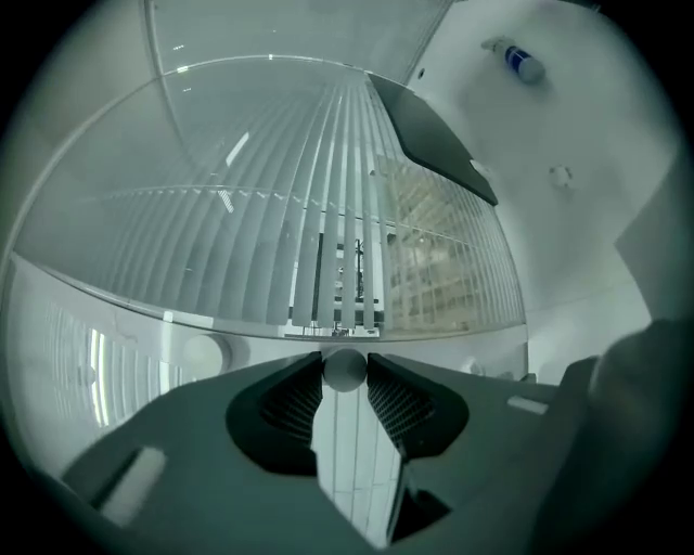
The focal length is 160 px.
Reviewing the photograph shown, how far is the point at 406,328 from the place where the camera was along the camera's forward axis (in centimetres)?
13.9

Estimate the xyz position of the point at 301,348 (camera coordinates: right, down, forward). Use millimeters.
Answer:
(-30, 49, 103)

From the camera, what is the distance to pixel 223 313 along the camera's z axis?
106 mm

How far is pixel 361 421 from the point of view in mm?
100

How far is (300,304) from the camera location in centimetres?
12.6

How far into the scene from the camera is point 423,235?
0.189m

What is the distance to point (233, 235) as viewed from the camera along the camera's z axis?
130 mm

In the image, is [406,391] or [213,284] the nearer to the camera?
[406,391]

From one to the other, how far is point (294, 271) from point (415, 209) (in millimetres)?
175

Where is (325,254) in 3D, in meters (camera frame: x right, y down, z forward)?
(-0.019, -0.019, 0.147)

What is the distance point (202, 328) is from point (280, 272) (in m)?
0.074

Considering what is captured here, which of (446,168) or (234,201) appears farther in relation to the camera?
(446,168)

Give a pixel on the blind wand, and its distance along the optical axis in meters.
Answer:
(344,369), 0.094 meters

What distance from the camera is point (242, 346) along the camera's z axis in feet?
0.304

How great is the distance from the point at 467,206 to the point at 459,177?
0.199 feet

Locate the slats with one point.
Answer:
(324, 205)

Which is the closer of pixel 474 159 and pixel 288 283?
pixel 288 283

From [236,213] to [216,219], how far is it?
0.022 metres

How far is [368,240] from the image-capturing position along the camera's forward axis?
0.165m
